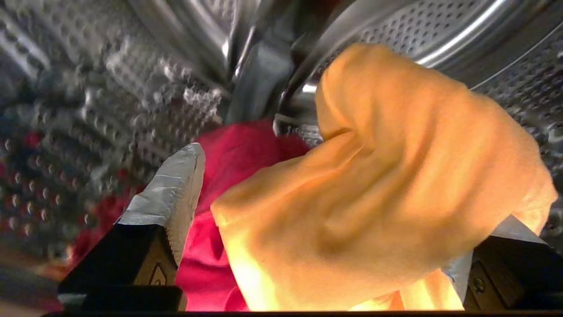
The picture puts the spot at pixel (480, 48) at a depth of 36.9 cm.
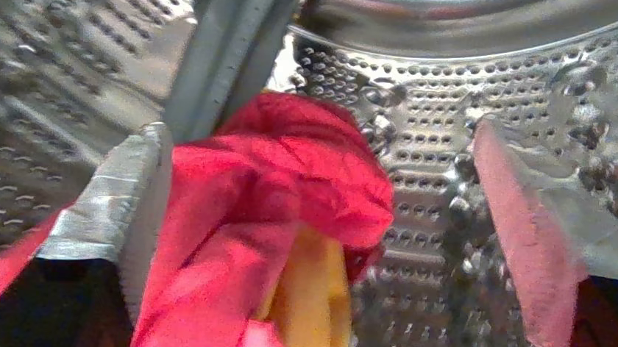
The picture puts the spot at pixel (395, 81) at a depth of 46.0 cm.
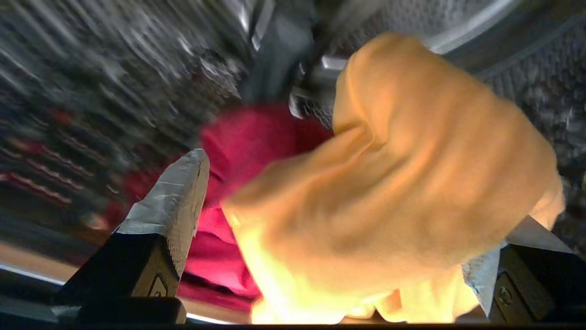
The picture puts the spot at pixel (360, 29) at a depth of 46.4 cm.
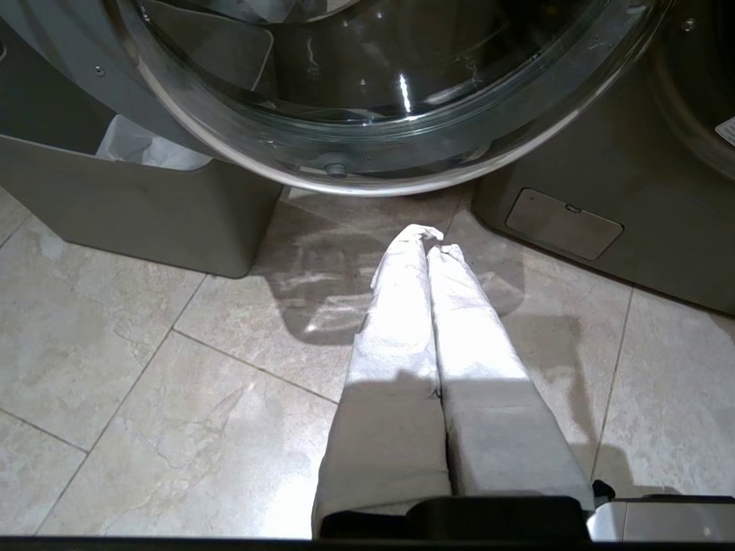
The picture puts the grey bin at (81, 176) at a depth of 63.0 cm.
